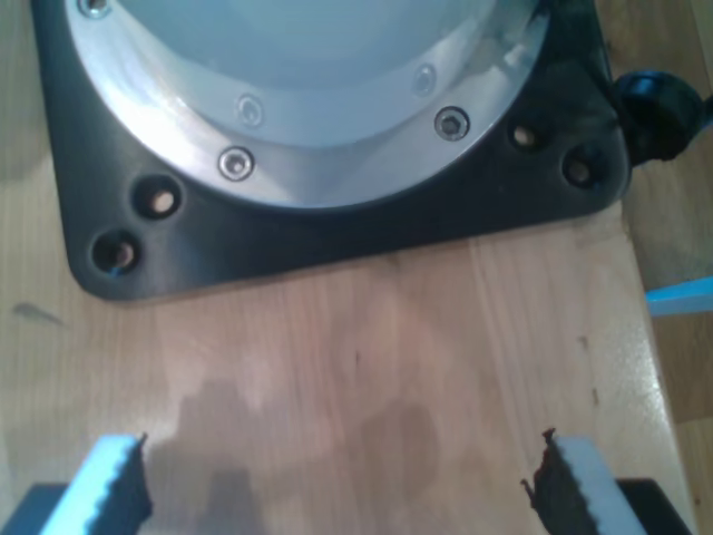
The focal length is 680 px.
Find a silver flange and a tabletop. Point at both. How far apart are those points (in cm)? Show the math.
Silver flange: pixel (313, 100), depth ≈ 11.4 cm
Tabletop: pixel (379, 369), depth ≈ 17.9 cm
Gap in the image plane ≈ 5.6 cm
Depth gap = 17.9 - 11.4 = 6.5 cm
Distance = √(gap in the image plane² + depth gap²) = √(5.6² + 6.5²) = 8.6 cm
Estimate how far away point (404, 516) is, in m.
0.176
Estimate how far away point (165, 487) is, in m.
0.175
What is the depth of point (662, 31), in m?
1.082
